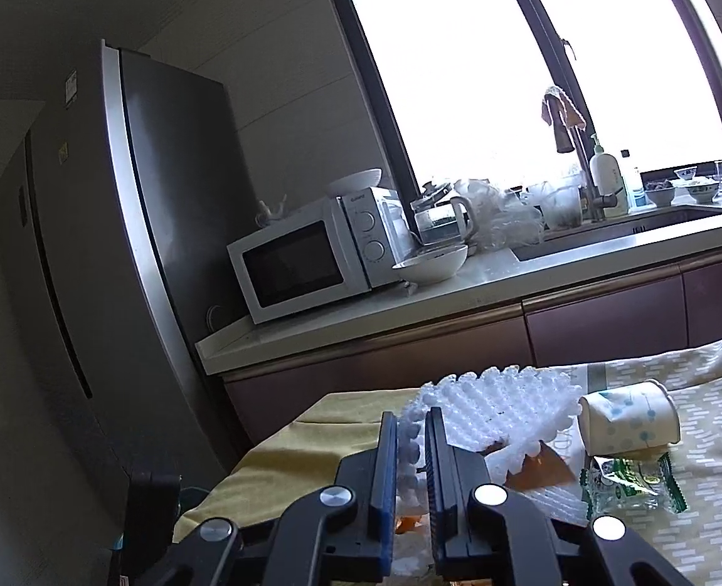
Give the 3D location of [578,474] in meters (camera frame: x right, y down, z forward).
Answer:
(0.173, 0.145, 0.248)

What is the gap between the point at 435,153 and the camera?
1.288 meters

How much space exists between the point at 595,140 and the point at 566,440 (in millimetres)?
1089

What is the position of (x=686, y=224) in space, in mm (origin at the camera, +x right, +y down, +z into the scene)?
(677, -167, 591)

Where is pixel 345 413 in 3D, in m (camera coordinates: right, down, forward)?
(-0.024, 0.169, 0.523)

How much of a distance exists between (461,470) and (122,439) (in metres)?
1.232

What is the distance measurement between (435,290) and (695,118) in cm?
133.3

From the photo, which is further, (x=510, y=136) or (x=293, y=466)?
(x=510, y=136)

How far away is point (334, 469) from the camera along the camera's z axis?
37.8 cm

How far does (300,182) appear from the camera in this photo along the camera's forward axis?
51.57 inches

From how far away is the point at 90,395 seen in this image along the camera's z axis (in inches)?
38.11

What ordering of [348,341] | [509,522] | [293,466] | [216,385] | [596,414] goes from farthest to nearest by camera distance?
[216,385]
[348,341]
[293,466]
[596,414]
[509,522]

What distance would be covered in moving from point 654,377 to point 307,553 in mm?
405

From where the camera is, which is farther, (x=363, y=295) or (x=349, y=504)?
(x=363, y=295)

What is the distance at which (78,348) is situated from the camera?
3.070 feet

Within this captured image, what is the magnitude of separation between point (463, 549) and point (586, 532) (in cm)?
2.5

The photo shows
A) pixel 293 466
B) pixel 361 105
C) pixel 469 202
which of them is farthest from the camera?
pixel 361 105

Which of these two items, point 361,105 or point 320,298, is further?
point 361,105

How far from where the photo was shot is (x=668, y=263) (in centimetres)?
55.2

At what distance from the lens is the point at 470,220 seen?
109.8 centimetres

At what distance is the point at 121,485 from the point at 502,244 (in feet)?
4.905

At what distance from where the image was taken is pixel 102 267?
825 mm

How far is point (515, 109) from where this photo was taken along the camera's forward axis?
1168 mm
